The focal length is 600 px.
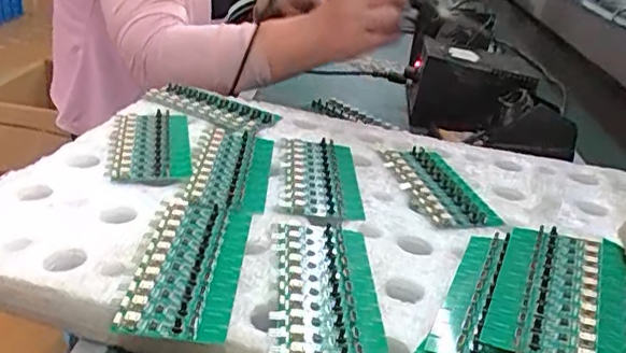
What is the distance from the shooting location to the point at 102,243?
401mm

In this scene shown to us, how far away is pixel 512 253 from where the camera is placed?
1.430 feet

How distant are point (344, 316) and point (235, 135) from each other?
26.8cm

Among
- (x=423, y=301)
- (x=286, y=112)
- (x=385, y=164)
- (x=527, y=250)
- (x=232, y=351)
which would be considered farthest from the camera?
(x=286, y=112)

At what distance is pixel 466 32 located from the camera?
80.7 centimetres

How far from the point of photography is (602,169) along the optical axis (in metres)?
0.604

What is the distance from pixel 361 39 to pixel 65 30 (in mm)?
558

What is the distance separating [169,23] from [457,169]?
431mm

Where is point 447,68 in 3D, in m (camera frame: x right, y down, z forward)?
(0.177, -0.142, 0.787)

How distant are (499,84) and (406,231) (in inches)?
14.00

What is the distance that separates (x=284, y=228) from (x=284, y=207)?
0.038 metres

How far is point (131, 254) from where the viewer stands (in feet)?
1.267

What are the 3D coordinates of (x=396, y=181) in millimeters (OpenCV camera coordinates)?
(74, 4, 534)

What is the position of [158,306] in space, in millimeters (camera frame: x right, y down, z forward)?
(-89, 74, 344)

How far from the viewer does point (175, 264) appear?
0.382 metres

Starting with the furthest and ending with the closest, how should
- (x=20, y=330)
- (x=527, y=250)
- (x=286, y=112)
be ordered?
(x=20, y=330)
(x=286, y=112)
(x=527, y=250)

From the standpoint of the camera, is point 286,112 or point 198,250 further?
point 286,112

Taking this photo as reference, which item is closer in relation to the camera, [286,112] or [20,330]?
[286,112]

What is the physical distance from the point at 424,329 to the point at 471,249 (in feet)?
0.347

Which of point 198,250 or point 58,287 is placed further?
point 198,250

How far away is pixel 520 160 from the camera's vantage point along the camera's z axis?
0.612 meters

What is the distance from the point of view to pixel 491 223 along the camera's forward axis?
1.558 feet

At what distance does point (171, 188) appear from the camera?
46.3cm
